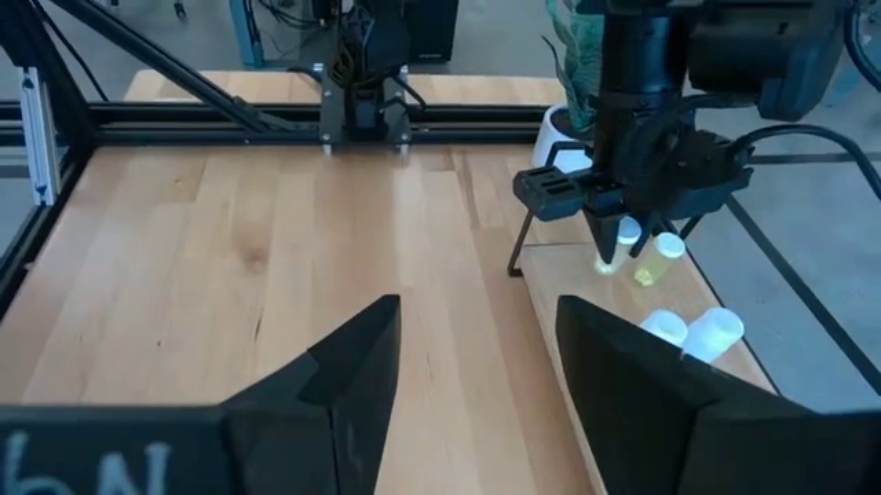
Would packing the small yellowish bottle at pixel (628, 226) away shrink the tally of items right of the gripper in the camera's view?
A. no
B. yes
B. yes
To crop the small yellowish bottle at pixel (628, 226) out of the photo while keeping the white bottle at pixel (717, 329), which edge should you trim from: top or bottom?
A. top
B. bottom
A. top
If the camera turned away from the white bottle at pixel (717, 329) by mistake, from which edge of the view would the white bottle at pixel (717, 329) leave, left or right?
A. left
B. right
B. right
